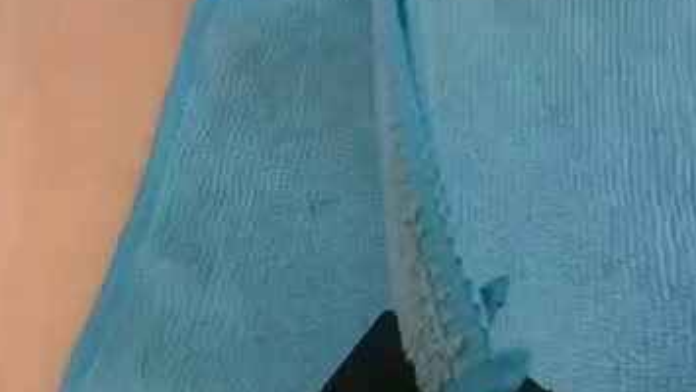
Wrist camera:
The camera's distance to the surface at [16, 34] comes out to 7.6 inches.
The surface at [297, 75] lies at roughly 7.1 inches from the camera.
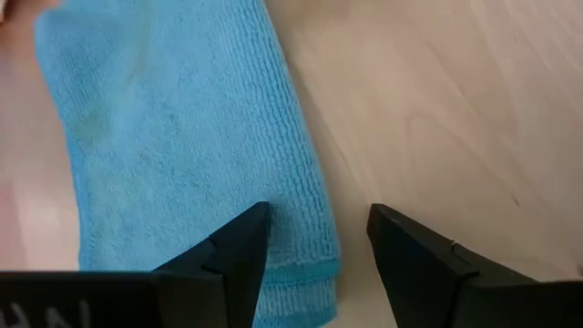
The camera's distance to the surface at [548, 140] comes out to 3.4 inches.
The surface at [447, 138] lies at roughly 3.8 inches from the camera.
